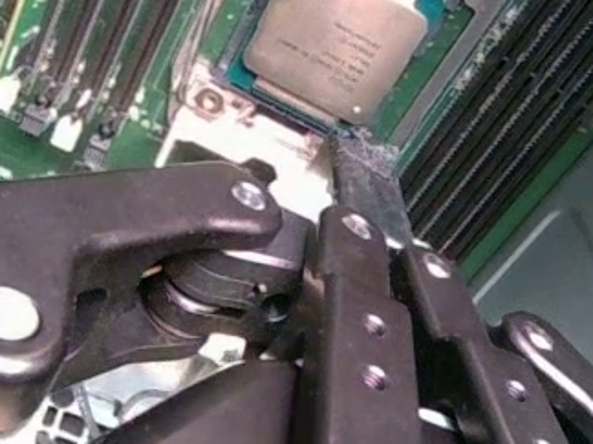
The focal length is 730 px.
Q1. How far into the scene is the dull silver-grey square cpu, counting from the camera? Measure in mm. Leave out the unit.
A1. 207

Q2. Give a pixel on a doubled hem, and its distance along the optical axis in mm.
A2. No doubled hem visible

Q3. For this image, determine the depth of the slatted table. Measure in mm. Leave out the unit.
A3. No slatted table visible

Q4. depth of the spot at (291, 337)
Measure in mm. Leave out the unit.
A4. 102

